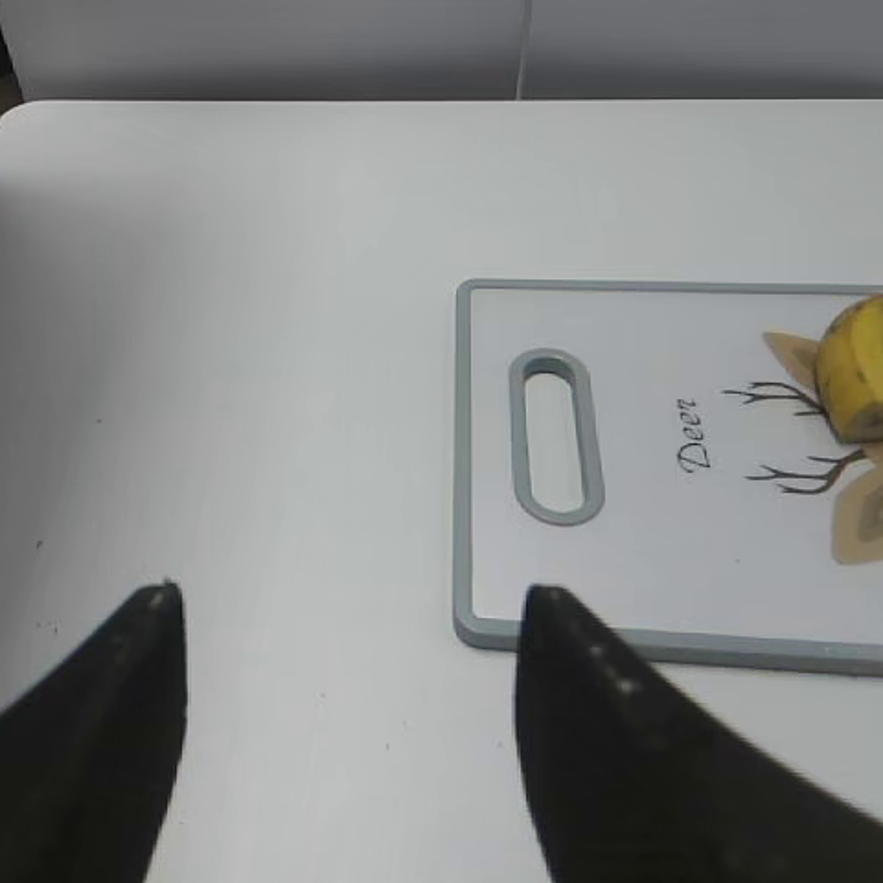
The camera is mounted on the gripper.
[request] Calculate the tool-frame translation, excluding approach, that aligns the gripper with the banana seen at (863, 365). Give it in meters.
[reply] right 0.241 / down 0.054
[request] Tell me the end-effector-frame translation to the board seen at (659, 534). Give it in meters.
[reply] right 0.141 / down 0.119 / forward 0.258
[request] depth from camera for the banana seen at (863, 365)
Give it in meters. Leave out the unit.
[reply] 0.420
